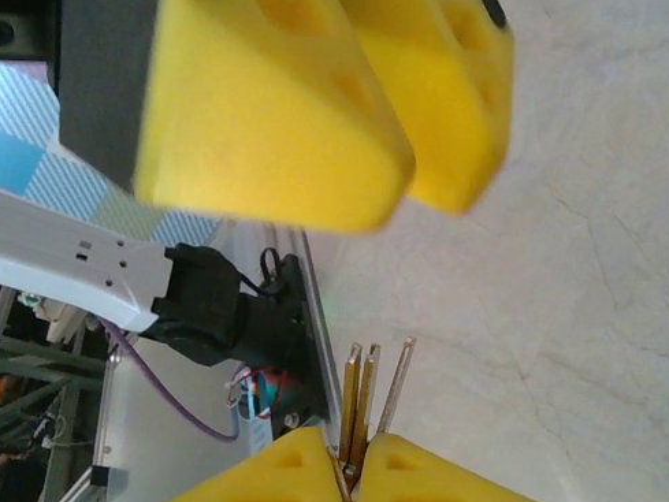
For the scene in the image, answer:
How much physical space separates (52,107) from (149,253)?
1.157 feet

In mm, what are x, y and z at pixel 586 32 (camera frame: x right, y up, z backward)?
(177, 154, -376)

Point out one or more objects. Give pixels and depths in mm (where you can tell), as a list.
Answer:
- pale table [621, 207]: 306 mm
- key [374, 391]

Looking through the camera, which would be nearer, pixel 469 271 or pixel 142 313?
pixel 469 271

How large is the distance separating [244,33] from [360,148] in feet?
0.066

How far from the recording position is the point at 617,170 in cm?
31.7

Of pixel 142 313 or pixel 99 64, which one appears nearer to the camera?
pixel 99 64

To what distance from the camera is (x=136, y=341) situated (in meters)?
0.935

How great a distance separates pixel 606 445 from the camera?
264 millimetres

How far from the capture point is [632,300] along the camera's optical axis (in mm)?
281

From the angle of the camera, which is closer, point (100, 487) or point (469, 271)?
point (469, 271)

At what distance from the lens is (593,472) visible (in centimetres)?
26.5

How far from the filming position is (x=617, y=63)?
0.345 metres

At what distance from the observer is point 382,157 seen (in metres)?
0.072

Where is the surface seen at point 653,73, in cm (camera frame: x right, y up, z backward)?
(19.3, 10.7, -32.2)

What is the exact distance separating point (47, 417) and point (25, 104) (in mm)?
3388

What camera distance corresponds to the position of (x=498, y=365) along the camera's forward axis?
33.3 cm

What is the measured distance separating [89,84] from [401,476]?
0.251 feet
